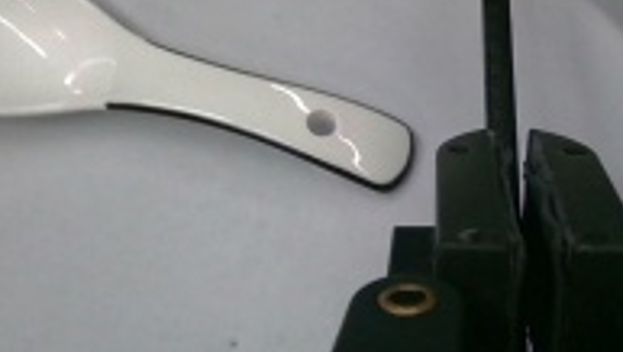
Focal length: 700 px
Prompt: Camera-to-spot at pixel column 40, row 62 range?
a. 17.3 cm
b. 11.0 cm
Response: a

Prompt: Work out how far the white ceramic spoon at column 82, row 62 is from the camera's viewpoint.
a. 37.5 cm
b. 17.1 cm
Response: b

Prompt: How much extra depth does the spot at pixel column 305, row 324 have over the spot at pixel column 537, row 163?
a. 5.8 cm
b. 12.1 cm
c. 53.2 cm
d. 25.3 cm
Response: a

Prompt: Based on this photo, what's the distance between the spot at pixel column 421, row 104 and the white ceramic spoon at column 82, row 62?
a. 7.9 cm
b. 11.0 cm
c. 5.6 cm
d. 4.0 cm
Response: a

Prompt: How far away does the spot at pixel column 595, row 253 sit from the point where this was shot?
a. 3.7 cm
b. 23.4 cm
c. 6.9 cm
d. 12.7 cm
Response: c

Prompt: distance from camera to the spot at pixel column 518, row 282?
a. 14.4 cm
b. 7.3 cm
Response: b

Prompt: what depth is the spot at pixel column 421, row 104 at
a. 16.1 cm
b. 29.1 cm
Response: a

